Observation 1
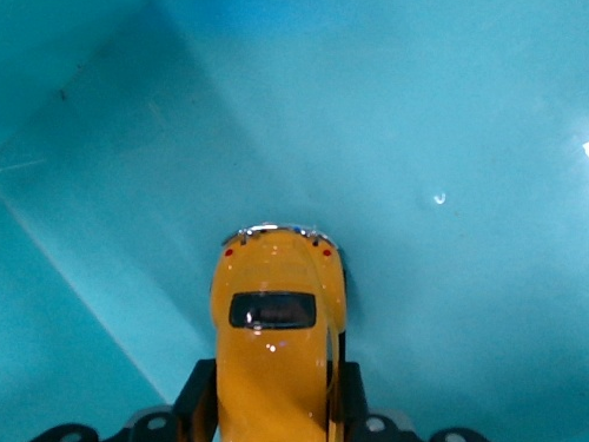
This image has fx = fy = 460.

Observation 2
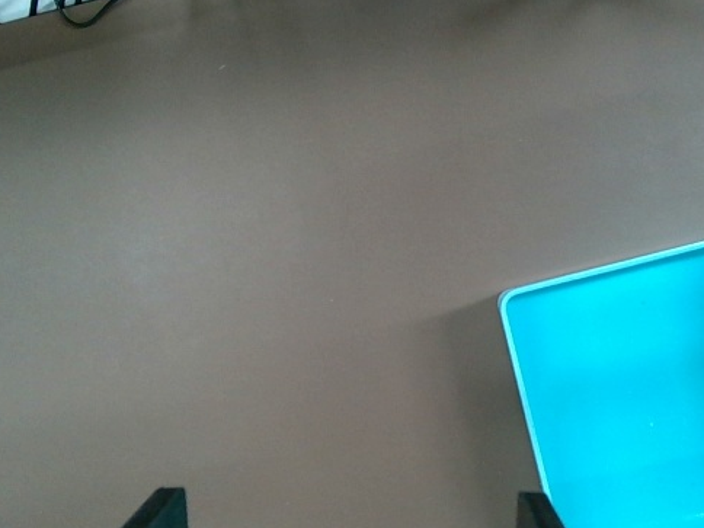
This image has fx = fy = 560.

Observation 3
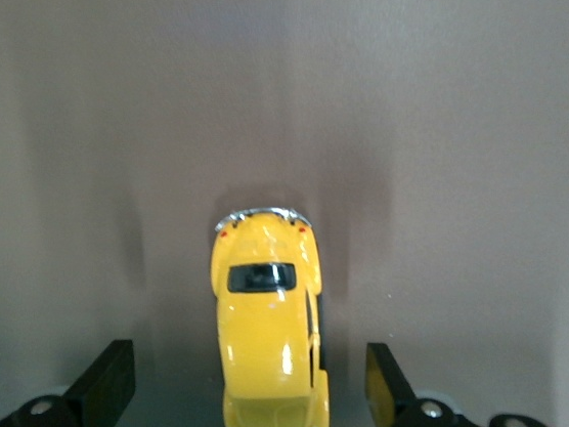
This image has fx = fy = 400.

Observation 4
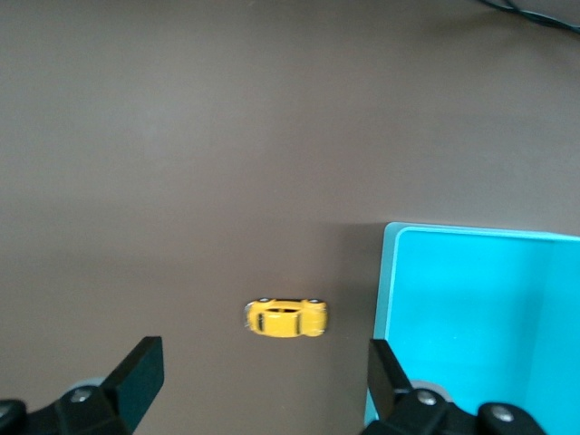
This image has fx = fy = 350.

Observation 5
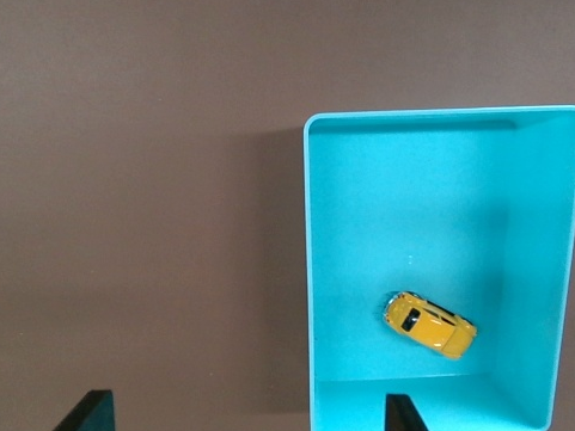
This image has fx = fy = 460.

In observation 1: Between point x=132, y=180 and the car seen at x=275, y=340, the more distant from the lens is point x=132, y=180.
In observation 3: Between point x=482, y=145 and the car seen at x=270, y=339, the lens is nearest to the car seen at x=270, y=339.
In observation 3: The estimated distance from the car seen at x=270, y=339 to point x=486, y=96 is 132 mm.
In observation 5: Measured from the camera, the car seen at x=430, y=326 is 492 mm away.
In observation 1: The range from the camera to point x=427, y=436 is 183 mm.
